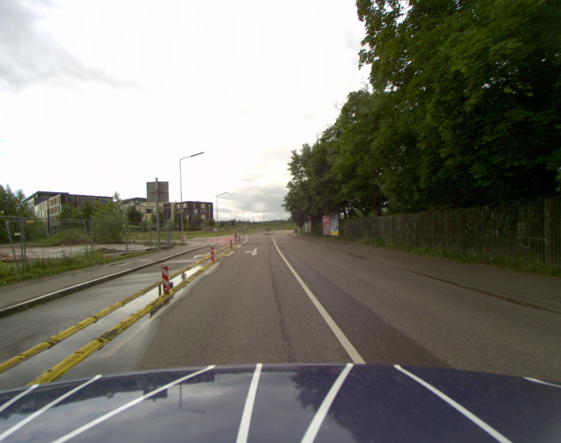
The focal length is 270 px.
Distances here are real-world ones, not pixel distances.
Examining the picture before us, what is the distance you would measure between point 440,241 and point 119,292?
1239 centimetres

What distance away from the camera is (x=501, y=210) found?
8.96 meters

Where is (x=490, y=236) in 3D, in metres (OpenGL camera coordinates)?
(6.99, -0.52, -9.62)

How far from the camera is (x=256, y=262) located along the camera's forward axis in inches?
492

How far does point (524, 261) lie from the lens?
27.4 ft

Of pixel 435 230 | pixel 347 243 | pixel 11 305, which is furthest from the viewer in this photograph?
pixel 347 243

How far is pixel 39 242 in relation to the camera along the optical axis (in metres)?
30.7

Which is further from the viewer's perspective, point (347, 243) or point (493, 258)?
point (347, 243)

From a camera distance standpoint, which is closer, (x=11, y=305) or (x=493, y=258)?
(x=11, y=305)

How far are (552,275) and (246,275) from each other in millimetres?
8143

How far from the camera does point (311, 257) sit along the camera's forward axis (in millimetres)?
13996

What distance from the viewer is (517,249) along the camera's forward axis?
860cm

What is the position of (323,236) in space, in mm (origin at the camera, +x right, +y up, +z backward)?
(5016, -1831, -33219)

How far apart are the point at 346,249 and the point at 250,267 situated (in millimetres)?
8099

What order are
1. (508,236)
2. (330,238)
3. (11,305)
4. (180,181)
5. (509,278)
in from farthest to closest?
(330,238) > (180,181) > (508,236) > (509,278) > (11,305)

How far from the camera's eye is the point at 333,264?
1159 cm

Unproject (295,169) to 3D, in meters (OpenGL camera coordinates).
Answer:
(1.74, 6.77, -35.84)

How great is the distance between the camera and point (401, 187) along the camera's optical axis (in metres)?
11.1

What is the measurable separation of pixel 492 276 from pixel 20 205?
53.4 metres

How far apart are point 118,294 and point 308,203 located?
986 inches

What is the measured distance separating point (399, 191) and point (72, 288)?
1191 cm

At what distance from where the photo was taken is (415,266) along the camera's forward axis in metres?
10.1

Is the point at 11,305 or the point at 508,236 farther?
the point at 508,236
